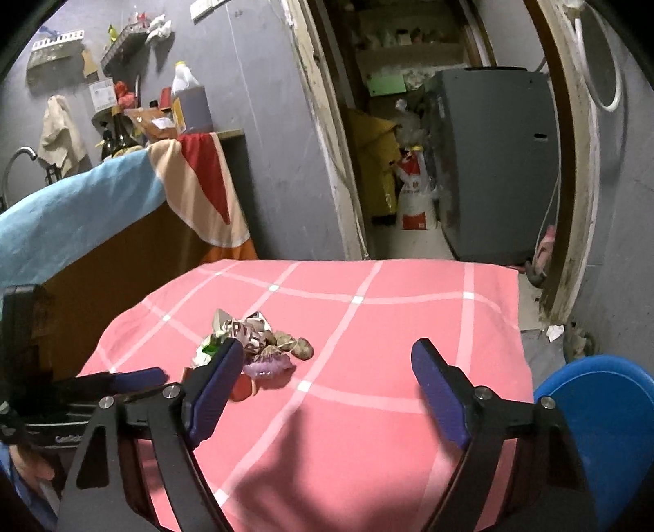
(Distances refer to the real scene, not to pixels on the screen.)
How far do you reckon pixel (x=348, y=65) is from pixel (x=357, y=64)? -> 6.2 cm.
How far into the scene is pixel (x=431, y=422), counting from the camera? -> 10.7 cm.
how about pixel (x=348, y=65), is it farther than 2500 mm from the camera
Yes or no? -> No.
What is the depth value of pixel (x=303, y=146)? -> 57.0 cm.
